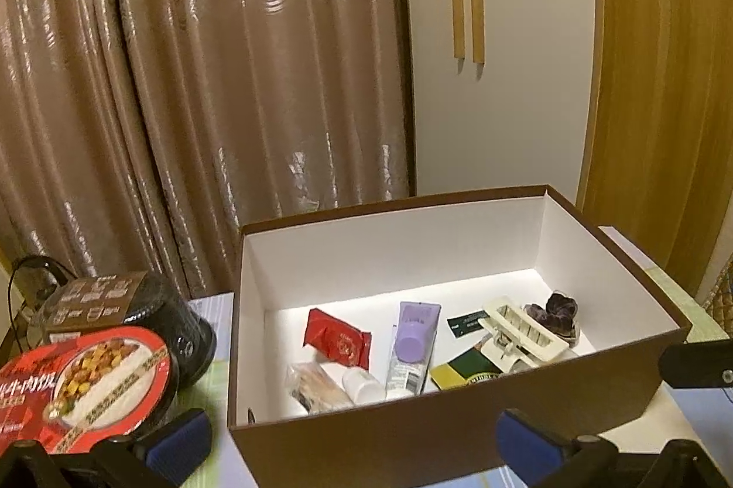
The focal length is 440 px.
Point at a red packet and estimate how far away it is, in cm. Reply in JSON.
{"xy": [335, 337], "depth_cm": 41.1}
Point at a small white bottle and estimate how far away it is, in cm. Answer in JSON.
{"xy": [362, 385], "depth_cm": 35.2}
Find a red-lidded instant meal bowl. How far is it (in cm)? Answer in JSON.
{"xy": [74, 387], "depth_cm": 29.5}
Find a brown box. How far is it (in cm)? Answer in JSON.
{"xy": [422, 449], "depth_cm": 27.9}
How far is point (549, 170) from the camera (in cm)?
67.6
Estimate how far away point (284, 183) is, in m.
1.379
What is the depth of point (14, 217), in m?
1.103
